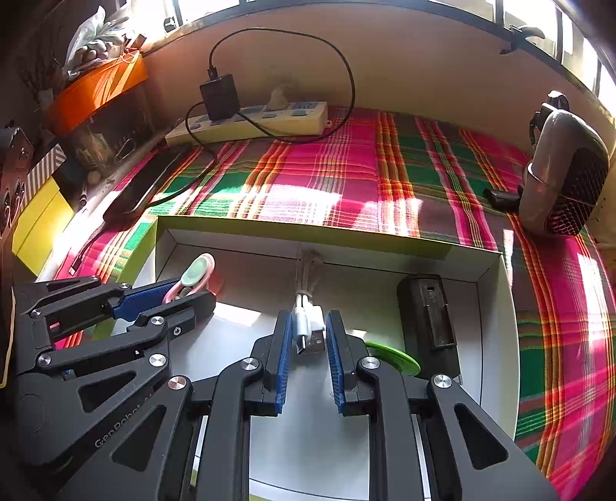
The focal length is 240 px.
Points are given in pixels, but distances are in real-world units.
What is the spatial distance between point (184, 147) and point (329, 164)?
222mm

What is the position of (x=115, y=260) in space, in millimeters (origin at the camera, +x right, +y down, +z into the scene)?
(-195, 2, 184)

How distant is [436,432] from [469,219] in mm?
183

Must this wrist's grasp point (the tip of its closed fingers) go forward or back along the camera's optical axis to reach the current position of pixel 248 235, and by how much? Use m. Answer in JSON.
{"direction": "forward", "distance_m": 0.021}

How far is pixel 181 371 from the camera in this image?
121 millimetres

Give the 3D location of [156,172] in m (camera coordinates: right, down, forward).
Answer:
(-0.197, -0.114, 0.251)

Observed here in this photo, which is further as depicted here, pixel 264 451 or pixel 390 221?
pixel 390 221

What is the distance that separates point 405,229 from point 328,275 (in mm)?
74

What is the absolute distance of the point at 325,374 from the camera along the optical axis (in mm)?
118

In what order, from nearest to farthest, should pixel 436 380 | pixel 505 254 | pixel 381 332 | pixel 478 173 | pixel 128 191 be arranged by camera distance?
pixel 436 380 < pixel 381 332 < pixel 505 254 < pixel 478 173 < pixel 128 191

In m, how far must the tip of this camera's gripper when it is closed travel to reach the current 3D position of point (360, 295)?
0.037

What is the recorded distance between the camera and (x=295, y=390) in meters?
0.114

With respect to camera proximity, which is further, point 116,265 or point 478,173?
point 478,173

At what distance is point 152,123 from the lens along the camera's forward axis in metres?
0.382

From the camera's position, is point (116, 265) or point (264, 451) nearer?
point (264, 451)

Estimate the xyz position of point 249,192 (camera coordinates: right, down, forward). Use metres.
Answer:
(-0.053, -0.062, 0.211)

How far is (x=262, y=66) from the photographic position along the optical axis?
0.992 ft

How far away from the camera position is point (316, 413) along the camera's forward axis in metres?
0.105

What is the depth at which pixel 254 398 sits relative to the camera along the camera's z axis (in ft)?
0.218

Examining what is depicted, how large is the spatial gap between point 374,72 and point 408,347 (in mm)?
383

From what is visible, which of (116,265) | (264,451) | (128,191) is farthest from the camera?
(128,191)

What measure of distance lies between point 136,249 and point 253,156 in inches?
6.79

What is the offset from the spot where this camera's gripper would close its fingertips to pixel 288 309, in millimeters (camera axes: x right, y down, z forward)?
(-12, -6, 12)

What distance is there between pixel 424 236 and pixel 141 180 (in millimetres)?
333

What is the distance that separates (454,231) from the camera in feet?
0.549

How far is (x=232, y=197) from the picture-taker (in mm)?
209

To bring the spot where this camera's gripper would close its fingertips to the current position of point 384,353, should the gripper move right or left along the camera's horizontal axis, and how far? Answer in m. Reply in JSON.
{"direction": "right", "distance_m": 0.034}
